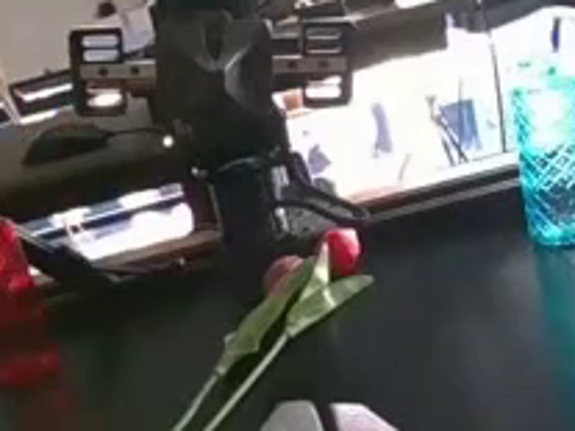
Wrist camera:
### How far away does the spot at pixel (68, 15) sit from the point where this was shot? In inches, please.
120.6

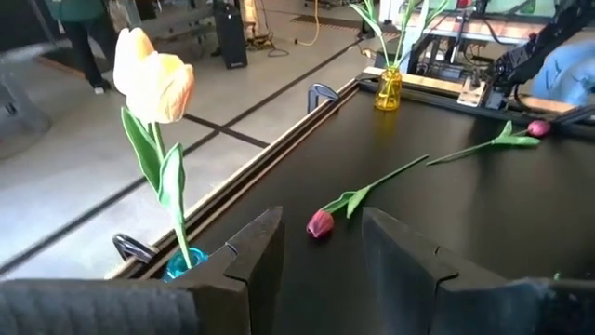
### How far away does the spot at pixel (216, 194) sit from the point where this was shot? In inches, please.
21.4

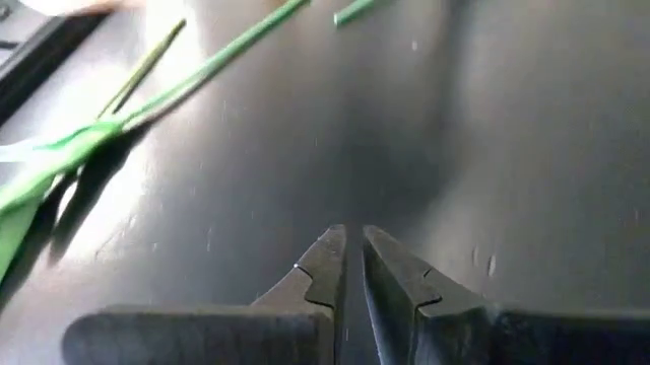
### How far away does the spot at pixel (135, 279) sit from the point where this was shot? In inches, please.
7.0

